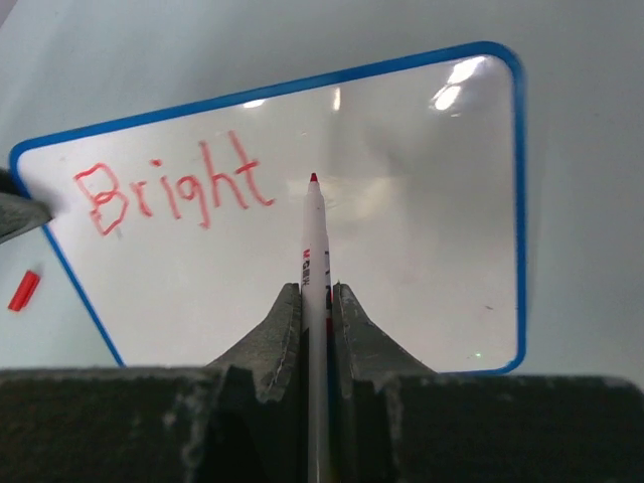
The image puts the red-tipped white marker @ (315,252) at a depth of 5.6 inches.
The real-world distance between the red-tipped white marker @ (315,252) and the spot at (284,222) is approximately 4.3 inches.
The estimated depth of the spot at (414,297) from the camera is 10.3 inches.
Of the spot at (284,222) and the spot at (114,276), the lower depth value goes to the spot at (284,222).
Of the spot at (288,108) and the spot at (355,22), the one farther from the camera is the spot at (355,22).
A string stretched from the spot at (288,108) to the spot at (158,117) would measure 2.8 inches.
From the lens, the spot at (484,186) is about 8.8 inches away.
